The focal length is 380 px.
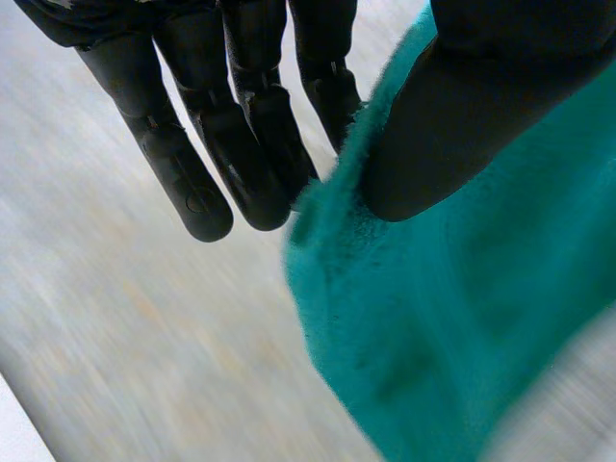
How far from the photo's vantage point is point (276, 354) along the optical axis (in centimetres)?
55.3

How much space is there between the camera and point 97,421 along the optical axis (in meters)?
0.548

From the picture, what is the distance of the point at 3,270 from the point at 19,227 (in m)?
0.077

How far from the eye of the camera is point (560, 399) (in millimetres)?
504

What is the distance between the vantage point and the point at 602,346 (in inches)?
20.40

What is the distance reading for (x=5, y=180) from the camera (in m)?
0.678

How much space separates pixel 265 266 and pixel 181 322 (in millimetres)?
154

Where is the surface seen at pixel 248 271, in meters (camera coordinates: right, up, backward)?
(-0.094, -0.059, -0.594)

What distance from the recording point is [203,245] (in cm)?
61.2

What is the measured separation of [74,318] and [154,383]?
173mm

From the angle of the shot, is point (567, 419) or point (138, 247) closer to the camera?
point (567, 419)

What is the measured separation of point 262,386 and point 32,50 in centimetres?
80.7

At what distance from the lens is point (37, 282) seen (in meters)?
0.618

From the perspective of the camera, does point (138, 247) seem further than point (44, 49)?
No

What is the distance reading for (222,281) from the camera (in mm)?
593

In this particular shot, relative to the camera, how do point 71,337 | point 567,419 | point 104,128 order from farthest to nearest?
point 104,128 > point 71,337 > point 567,419

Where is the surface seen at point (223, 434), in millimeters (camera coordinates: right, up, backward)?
(-120, -282, -528)

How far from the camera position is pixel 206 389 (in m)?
0.547

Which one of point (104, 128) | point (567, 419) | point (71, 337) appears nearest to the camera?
point (567, 419)

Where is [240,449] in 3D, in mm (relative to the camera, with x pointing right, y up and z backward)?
(-95, -298, -521)

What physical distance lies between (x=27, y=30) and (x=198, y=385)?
2.638 feet

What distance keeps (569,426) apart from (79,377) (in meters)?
0.697

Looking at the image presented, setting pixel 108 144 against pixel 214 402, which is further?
pixel 108 144
